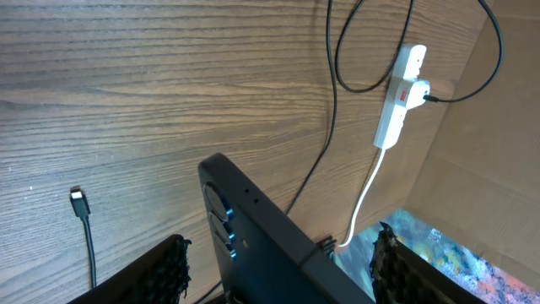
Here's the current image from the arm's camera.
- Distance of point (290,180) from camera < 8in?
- no
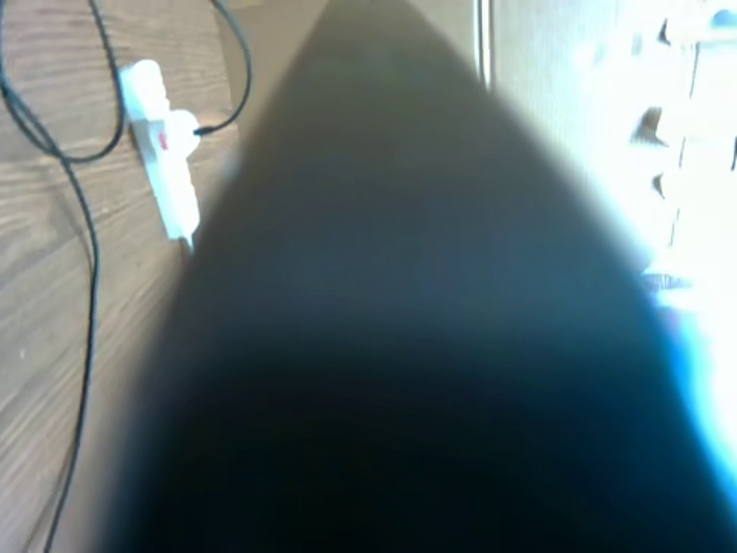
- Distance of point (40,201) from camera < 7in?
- no
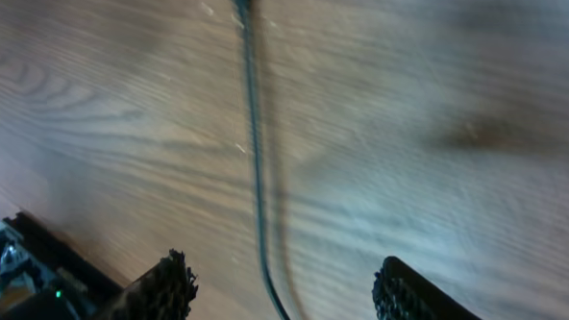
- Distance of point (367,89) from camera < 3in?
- no
